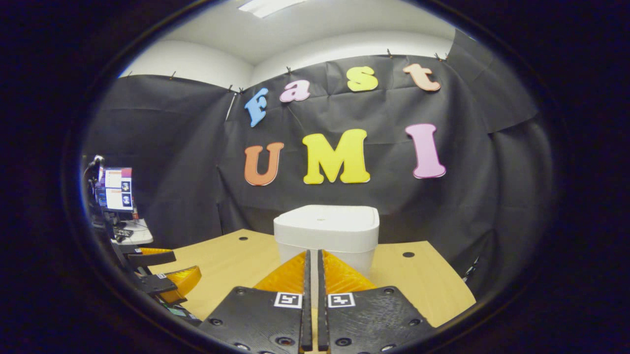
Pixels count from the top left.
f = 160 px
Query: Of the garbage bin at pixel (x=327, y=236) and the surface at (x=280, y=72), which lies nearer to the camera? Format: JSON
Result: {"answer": "garbage bin at pixel (x=327, y=236)"}
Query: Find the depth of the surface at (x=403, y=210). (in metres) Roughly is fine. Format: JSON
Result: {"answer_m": 0.66}
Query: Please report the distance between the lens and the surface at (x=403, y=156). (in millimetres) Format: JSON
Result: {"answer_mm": 649}
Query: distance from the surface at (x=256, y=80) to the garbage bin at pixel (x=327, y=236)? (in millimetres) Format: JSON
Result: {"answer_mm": 1695}
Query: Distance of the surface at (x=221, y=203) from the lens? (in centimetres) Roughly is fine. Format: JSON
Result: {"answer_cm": 103}
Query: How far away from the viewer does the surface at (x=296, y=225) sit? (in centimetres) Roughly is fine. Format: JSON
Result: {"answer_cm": 26}
